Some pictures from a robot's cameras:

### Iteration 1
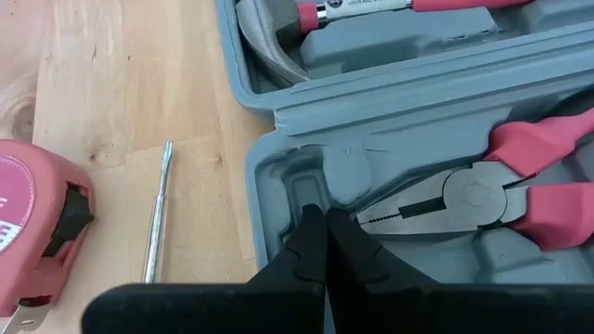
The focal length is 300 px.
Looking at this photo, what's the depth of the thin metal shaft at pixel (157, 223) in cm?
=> 12.0

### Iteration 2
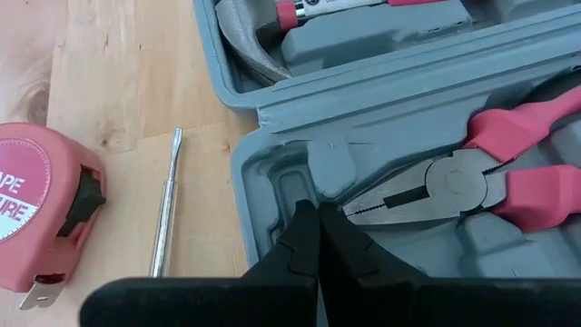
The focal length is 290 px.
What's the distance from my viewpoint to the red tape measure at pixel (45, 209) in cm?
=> 10.4
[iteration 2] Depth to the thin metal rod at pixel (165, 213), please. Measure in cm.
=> 12.0
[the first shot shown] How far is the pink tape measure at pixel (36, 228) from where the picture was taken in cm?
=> 10.3

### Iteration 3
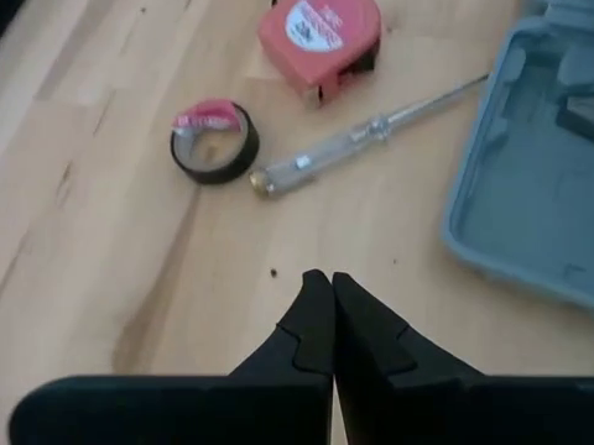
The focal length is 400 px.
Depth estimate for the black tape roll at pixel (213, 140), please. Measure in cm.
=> 20.9
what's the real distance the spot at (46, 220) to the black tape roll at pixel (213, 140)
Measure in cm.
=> 9.7
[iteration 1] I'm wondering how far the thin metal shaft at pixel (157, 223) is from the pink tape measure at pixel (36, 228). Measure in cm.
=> 3.8
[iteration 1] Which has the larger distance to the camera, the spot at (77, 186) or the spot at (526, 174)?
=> spot at (77, 186)

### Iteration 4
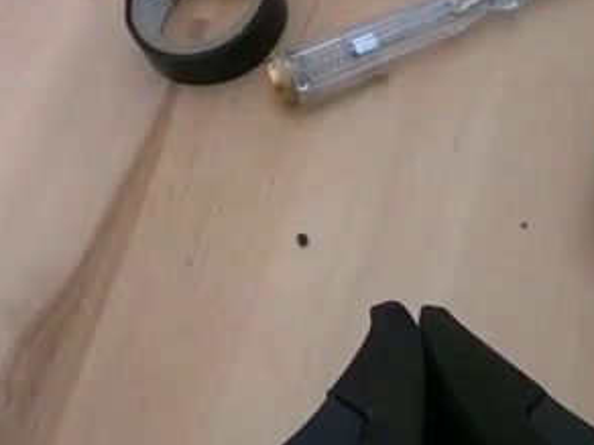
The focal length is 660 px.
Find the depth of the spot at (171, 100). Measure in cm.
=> 18.5
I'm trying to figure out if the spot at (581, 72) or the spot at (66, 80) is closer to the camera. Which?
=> spot at (581, 72)

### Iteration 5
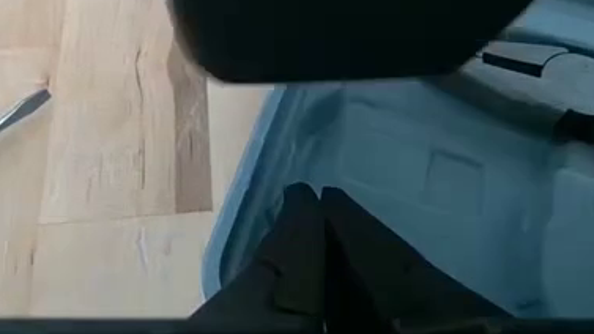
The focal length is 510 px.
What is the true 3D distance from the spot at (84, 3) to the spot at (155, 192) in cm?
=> 5.8
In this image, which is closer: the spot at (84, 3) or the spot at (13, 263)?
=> spot at (13, 263)

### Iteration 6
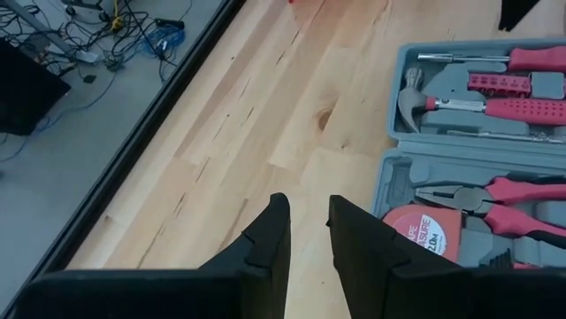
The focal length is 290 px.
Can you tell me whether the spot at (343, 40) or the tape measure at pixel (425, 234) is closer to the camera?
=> tape measure at pixel (425, 234)
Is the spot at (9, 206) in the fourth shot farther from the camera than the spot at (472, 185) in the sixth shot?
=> no
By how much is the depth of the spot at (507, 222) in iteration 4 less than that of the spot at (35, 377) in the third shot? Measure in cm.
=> 2.6
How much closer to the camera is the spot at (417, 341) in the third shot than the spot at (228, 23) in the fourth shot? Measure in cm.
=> 12.2
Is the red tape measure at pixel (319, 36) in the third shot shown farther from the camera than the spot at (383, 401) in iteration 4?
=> yes
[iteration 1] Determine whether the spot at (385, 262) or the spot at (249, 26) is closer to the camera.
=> spot at (385, 262)
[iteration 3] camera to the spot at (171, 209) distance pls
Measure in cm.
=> 19.9
